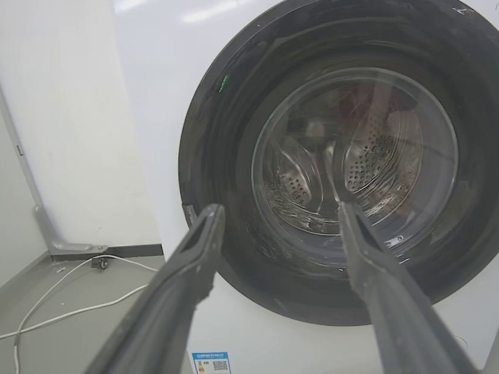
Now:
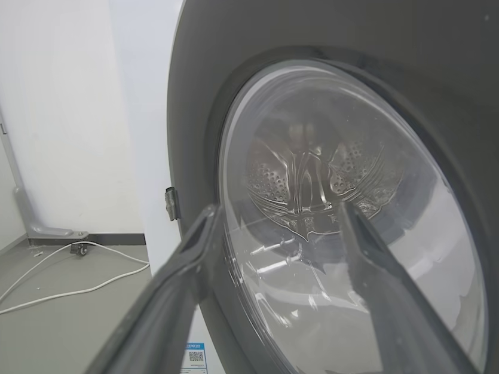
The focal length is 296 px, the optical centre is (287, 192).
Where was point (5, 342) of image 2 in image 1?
[33, 359]
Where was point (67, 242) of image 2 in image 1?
[87, 256]
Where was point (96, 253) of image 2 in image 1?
[116, 265]
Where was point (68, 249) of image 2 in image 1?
[89, 263]
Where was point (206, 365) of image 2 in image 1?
out of view
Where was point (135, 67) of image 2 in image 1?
[142, 81]
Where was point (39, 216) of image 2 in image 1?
[59, 233]
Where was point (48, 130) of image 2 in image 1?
[62, 148]
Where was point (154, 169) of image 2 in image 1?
[169, 181]
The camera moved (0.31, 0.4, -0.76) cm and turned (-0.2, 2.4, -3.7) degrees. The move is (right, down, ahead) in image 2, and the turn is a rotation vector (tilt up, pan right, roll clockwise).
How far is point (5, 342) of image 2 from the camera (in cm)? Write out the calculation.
Same point in image 1: (33, 359)
Lens distortion: too large to triangulate
Depth by eye ≈ 70.8 cm
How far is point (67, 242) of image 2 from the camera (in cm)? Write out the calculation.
Same point in image 1: (87, 256)
Lens distortion: small
With the camera's turn undone = (87, 256) rotated by (0.2, -2.4, 3.7) degrees = (65, 243)
Parallax in x = 65 - 67 = -2 px, too small to triangulate
Depth by eye ≈ 109.3 cm
